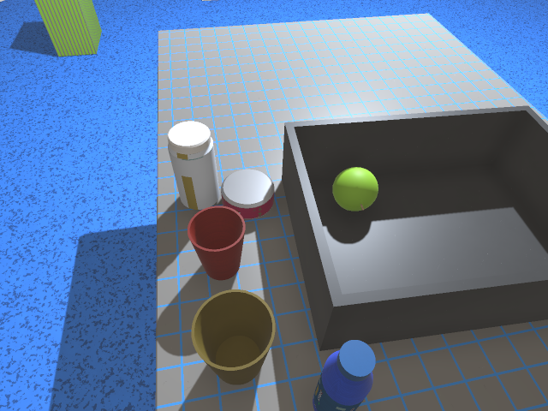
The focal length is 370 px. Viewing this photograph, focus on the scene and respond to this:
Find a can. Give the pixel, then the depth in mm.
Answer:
(248,193), 580 mm

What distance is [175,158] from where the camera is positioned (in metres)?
0.520

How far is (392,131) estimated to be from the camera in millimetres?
589

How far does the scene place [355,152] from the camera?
2.010ft

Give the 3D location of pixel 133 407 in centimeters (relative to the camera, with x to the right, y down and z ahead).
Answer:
(-36.4, 52.1, 96.2)

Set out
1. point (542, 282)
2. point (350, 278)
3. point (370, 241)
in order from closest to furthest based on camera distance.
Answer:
point (542, 282), point (350, 278), point (370, 241)

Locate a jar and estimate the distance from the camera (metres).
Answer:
(193, 164), 0.521 metres

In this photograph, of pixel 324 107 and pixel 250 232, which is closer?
pixel 250 232

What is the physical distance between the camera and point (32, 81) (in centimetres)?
195.7

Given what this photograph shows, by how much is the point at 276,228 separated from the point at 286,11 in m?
2.471

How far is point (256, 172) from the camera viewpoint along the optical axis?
61.0cm

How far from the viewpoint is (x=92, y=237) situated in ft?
4.298

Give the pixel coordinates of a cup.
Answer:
[234, 335]

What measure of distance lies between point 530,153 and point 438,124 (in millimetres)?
154

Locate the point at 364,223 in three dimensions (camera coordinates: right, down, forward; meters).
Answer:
(0.142, 0.028, 0.587)

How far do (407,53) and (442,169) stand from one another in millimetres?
439

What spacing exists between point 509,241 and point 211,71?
2.308 feet

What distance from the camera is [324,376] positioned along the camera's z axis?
34.0 cm

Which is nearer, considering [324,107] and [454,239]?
[454,239]

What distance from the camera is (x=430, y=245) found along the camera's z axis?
1.841 feet
